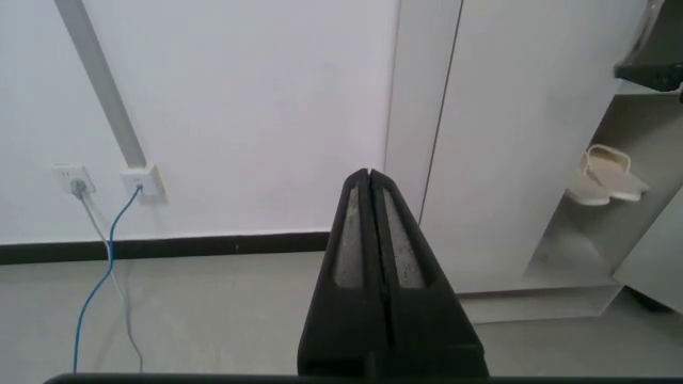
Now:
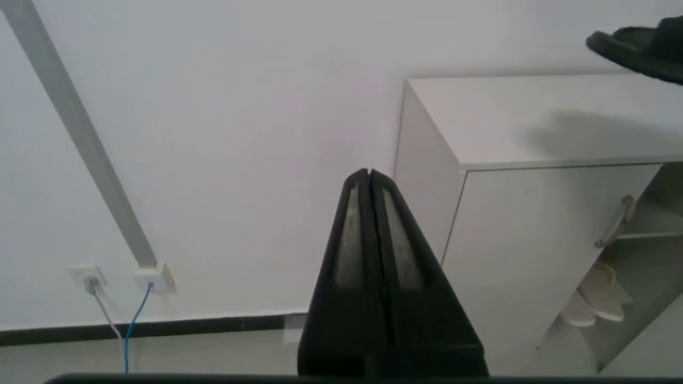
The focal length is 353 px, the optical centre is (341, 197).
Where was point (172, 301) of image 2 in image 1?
[163, 214]
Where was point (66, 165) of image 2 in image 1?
[48, 32]
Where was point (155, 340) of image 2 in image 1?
[145, 262]
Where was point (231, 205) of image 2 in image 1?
[222, 89]
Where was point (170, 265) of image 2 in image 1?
[160, 168]
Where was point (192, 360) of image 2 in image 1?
[183, 279]
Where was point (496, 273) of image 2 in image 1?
[501, 98]
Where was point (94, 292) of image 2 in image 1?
[81, 197]
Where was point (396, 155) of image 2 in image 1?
[394, 28]
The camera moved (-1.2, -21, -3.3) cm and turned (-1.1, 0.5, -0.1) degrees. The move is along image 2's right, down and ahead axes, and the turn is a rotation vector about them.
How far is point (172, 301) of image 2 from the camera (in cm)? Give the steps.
Same point in image 1: (163, 214)
Lens distortion: small
Corrected for the turn = (163, 214) rotated by (1.1, -0.5, 0.1) degrees = (159, 207)
Parallax in y = 207 - 301 = -94 px
Pixels from centre = 207 - 197 = 10 px
Depth = (focal length * move down - pixels from centre * move ahead) / parallax = (353 * (-21) - 10 * (-3.3)) / (-94) = (-7413 - (-33)) / (-94) = -7380 / (-94) = 78.5 cm
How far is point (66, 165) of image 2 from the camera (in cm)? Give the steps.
Same point in image 1: (48, 32)
Lens distortion: small
Corrected for the turn = (48, 32) rotated by (1.1, -0.5, 0.1) degrees = (40, 22)
Parallax in y = 22 - 165 = -143 px
Pixels from centre = 22 - 197 = -175 px
Depth = (focal length * move down - pixels from centre * move ahead) / parallax = (353 * (-21) - (-175) * (-3.3)) / (-143) = (-7413 - 577.5) / (-143) = -7990.5 / (-143) = 55.9 cm
